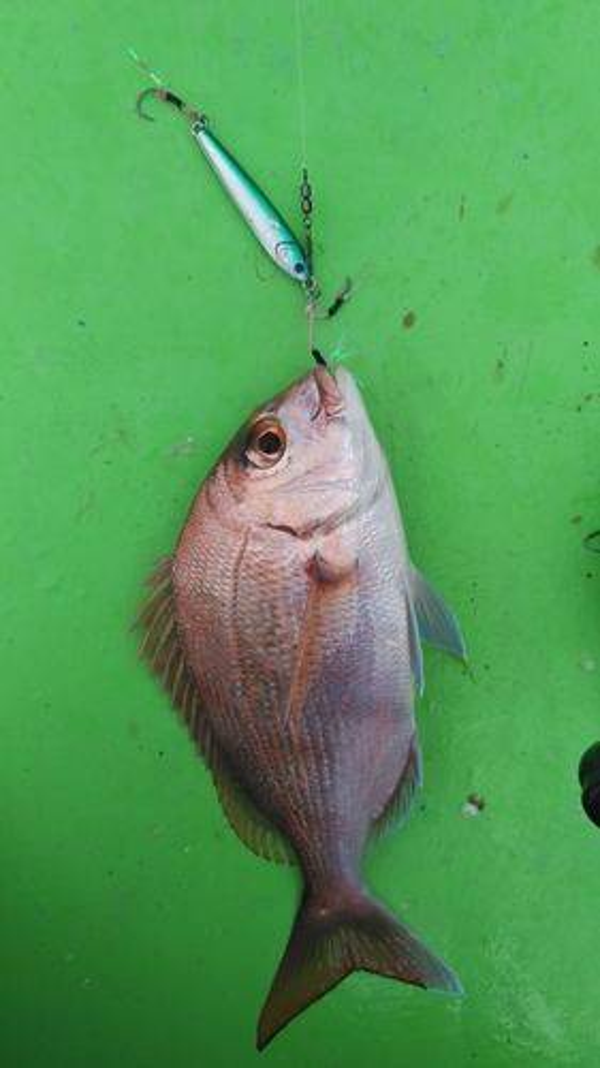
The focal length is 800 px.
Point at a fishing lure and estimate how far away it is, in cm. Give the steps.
Location: (259, 208)
Edge pixels: (163, 88), (338, 310)
Size in the image = √((338 - 163)² + (310 - 88)²) = 283 px
True size ≈ 10.6 cm
Distance from the camera = focal length × true size / size in the image = 800 × 10.6 / 283 = 30.0 cm
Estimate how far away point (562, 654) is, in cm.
31.5
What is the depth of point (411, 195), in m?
0.31
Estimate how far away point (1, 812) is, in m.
0.32
